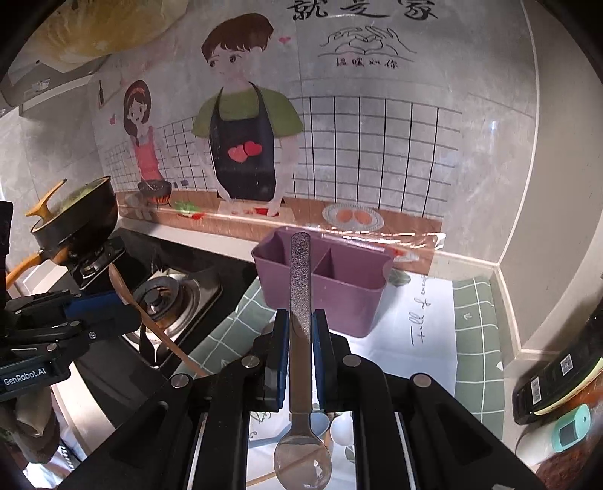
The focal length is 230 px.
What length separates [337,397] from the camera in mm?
68

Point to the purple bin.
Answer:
(350,279)

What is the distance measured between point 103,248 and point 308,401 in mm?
761

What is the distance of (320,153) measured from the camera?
1.225ft

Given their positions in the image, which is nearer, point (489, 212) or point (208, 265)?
point (489, 212)

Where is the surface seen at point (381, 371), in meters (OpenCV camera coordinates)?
(0.029, 0.041, 0.072)

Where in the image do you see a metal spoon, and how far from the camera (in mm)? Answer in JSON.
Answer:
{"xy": [300, 339], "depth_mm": 115}

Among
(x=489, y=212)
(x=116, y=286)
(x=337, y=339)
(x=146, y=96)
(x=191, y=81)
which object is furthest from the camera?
(x=146, y=96)

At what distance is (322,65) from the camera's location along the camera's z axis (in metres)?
0.273

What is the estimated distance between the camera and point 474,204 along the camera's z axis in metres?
0.305

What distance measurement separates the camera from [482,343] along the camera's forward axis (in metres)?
0.257

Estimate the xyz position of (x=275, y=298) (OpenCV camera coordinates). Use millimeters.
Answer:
(-40, 66, 360)

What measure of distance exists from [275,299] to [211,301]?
12.4 centimetres

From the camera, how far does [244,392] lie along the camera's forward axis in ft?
0.214

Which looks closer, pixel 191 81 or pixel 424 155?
pixel 424 155

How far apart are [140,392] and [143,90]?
2.337ft

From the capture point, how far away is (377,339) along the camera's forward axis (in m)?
0.317

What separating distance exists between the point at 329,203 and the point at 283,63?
27.6 centimetres

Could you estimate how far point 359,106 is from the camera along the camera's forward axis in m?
0.297
